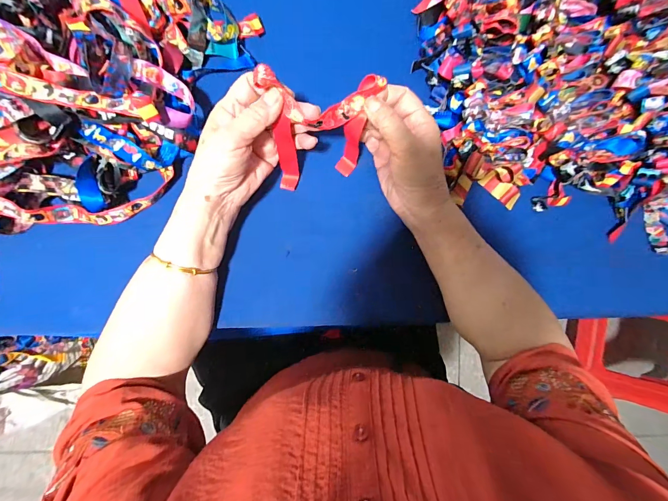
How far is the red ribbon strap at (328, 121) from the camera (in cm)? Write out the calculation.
Endpoints: (253, 82), (387, 82)
Physical size ≈ 14.5 cm
Size in the image = 387 − 253 = 134 px
Focal length ≈ 320 px
Distance from the camera = focal length × physical size / size in the image = 320 × 14.5 / 134 = 34.6 cm
